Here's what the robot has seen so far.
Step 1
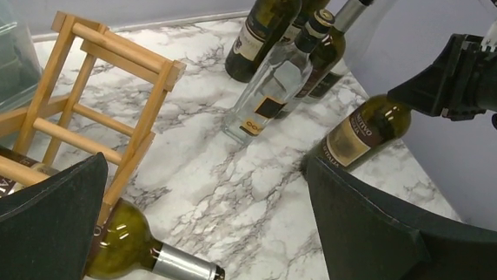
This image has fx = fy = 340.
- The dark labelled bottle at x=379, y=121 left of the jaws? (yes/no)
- No
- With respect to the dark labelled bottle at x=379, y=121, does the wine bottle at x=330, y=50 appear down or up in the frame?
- Up
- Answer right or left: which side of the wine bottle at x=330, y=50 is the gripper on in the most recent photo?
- Left
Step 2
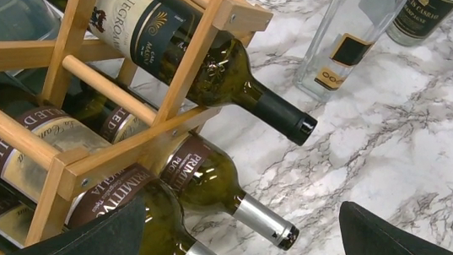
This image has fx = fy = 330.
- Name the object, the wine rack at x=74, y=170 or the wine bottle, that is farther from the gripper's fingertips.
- The wine bottle
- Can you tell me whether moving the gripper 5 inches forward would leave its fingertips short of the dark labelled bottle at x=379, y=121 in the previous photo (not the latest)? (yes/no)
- Yes
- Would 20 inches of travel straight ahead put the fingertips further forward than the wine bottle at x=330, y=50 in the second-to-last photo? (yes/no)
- Yes
